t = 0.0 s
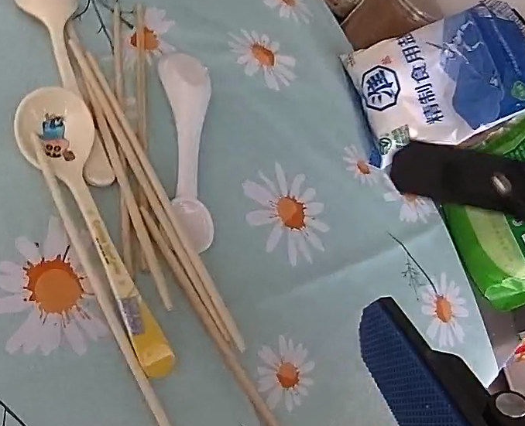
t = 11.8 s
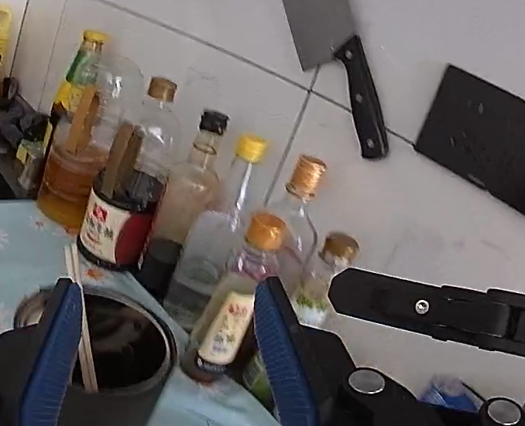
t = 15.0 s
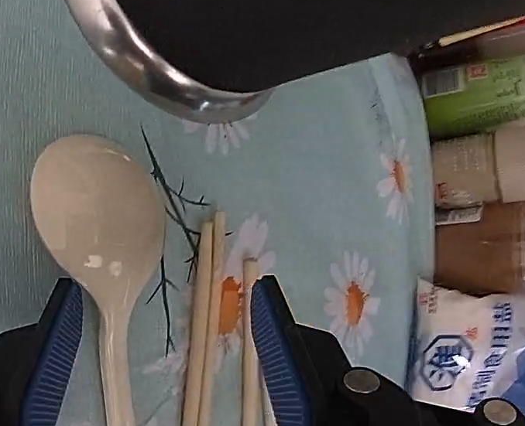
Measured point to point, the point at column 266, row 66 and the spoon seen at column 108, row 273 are 7.9 centimeters apart.
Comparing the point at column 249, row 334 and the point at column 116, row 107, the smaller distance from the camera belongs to the point at column 116, row 107.
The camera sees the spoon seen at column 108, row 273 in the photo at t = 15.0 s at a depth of 12.5 centimeters.
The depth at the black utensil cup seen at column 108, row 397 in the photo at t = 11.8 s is 24.3 centimeters.
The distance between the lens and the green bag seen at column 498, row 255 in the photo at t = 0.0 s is 37.5 centimeters.
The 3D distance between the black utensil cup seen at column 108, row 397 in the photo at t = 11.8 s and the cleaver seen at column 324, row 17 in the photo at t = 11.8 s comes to 41.9 centimeters.
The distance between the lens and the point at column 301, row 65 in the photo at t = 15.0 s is 14.5 centimeters.
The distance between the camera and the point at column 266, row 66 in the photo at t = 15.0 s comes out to 14.5 centimeters.
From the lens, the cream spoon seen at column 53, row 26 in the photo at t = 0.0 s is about 25.1 centimeters away.
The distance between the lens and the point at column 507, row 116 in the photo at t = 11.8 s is 38.3 centimeters.
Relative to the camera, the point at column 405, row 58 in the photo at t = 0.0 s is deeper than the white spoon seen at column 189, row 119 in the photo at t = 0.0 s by 10.0 centimeters.
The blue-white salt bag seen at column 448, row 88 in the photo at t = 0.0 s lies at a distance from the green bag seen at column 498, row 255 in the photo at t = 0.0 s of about 14.6 centimeters.
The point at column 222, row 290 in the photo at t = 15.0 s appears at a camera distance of 16.4 centimeters.
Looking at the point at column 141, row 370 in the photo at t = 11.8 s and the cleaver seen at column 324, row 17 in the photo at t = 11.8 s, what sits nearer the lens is the point at column 141, row 370 in the photo at t = 11.8 s.
